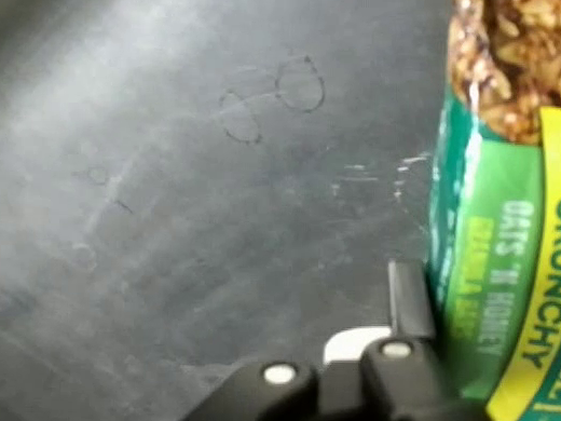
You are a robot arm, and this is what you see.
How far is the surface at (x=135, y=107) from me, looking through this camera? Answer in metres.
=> around 0.256 metres
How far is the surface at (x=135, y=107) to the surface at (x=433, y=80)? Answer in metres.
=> around 0.094 metres
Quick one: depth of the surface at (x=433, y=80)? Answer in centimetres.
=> around 23.1 centimetres
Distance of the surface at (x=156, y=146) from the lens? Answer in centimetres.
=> around 26.2 centimetres
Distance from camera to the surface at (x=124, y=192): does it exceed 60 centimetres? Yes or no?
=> no
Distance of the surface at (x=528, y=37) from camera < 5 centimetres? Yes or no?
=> no
